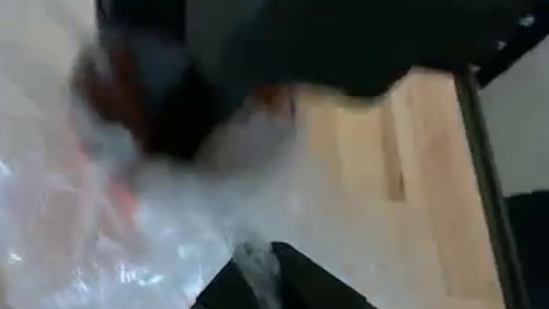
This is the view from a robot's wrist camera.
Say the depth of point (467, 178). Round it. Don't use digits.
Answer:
Thirty-six centimetres.
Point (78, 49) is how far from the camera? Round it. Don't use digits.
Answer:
Thirty centimetres.
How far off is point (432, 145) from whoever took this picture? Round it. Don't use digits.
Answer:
Thirty-six centimetres.
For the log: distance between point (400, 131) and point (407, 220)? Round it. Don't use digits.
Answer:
Seven centimetres.
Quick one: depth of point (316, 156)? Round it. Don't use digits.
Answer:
Thirty-two centimetres.
